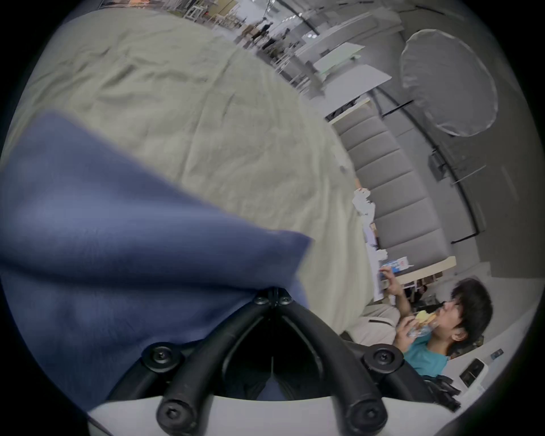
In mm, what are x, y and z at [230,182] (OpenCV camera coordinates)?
(-43, -36, 158)

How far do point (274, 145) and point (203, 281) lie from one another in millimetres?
234

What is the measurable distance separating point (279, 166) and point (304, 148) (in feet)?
0.533

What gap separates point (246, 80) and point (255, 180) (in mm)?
310

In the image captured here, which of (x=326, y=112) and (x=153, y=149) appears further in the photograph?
(x=326, y=112)

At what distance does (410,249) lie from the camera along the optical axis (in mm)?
575

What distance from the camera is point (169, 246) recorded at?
0.081 metres

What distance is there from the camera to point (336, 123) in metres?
1.006

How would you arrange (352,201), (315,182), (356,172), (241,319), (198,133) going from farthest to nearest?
(356,172)
(352,201)
(315,182)
(198,133)
(241,319)

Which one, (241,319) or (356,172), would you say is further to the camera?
(356,172)

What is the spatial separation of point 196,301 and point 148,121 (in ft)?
0.527

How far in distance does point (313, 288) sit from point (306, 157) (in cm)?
27.4

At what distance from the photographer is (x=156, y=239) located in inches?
3.02

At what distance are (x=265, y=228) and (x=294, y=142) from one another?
238mm

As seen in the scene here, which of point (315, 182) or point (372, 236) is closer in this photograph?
point (315, 182)

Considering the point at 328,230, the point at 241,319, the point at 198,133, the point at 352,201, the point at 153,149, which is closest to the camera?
the point at 241,319

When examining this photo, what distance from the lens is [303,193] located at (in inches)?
10.58

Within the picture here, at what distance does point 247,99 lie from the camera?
9.96 inches

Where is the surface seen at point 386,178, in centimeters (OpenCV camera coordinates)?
(61.2, -21.7, 71.5)

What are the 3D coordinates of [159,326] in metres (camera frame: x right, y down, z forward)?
(-0.073, 0.069, 0.072)

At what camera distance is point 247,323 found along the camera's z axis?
0.227 ft

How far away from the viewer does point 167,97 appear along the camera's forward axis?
0.123 m

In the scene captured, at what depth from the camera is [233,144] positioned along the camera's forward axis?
18.0 centimetres
